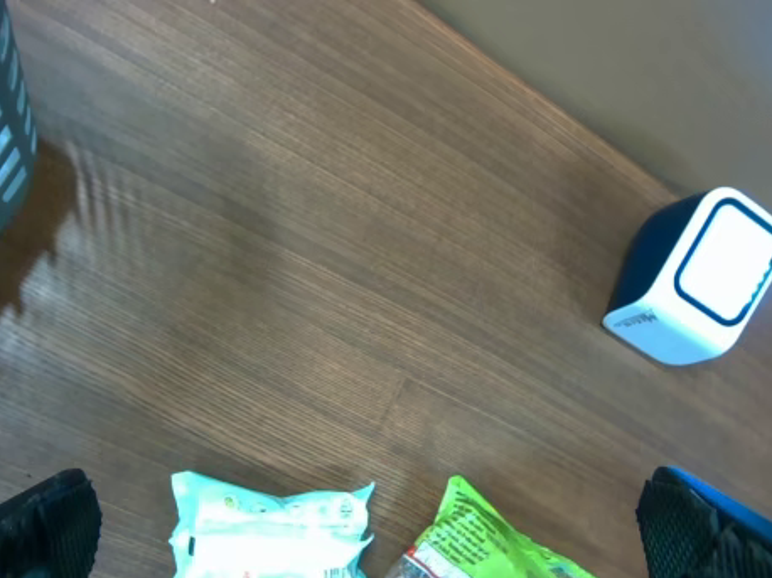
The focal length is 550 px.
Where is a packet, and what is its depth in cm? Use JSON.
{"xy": [267, 548], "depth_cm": 31.2}
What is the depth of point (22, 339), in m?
0.321
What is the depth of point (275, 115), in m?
0.396
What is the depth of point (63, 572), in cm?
8.5
